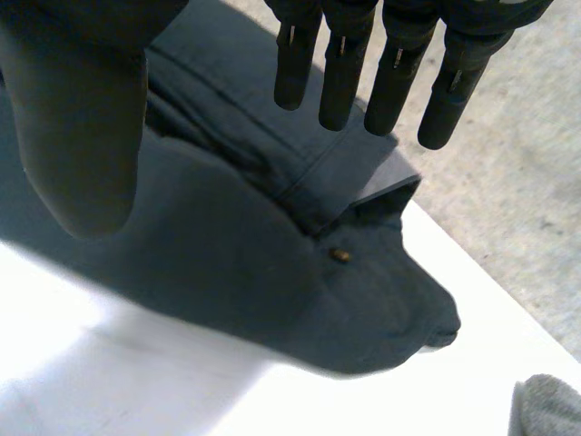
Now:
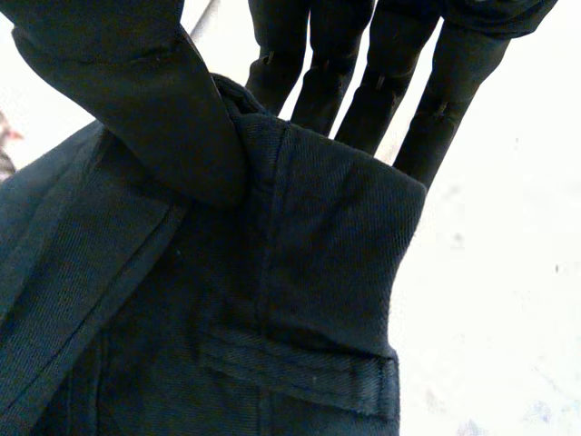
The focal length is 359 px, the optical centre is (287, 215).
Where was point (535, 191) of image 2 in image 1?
out of view
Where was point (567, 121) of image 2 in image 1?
out of view
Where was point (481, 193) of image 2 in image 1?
out of view
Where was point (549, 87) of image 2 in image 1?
out of view
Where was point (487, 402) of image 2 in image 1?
out of view
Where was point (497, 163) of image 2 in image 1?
out of view
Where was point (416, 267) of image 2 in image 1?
out of view
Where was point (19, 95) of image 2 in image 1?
out of view
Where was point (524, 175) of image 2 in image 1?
out of view
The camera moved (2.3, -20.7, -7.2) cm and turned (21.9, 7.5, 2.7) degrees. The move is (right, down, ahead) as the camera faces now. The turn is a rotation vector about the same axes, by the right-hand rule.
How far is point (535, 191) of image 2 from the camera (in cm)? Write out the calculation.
Same point in image 1: out of view, so can't triangulate
Estimated depth ≈ 55.9 cm
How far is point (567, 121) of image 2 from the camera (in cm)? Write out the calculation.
Same point in image 1: out of view, so can't triangulate
Estimated depth ≈ 55.4 cm
